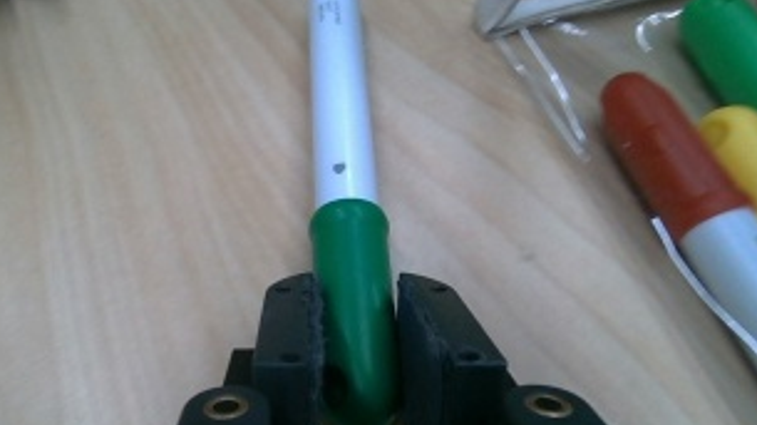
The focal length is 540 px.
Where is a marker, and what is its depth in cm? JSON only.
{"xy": [341, 142], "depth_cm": 12.9}
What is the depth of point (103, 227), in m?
0.13
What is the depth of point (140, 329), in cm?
11.6
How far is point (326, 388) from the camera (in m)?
0.09
